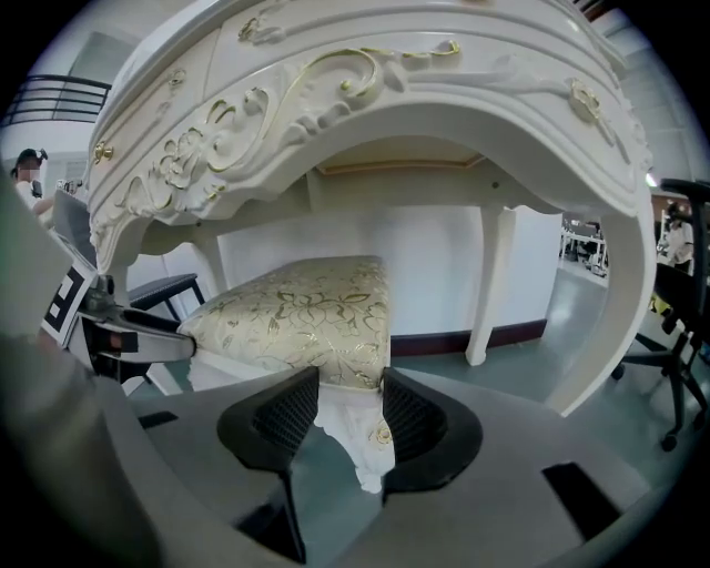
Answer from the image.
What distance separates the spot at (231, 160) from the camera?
Approximately 6.8 cm.

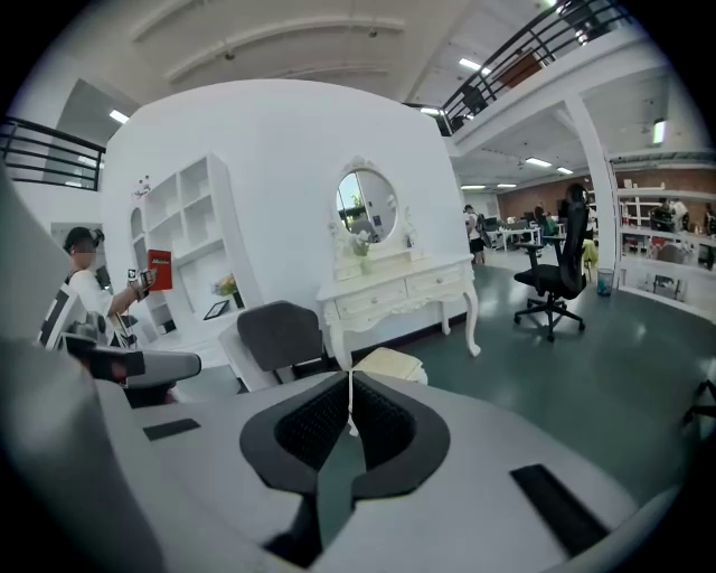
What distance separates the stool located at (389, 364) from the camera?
Approximately 72.1 cm.

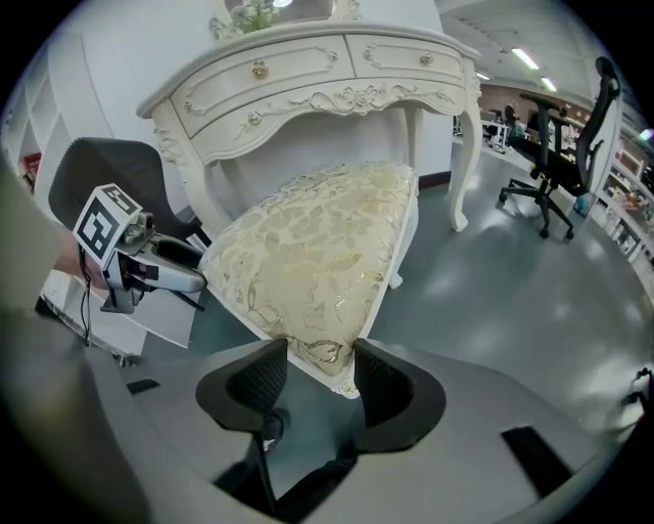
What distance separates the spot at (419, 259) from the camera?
Approximately 59.2 cm.

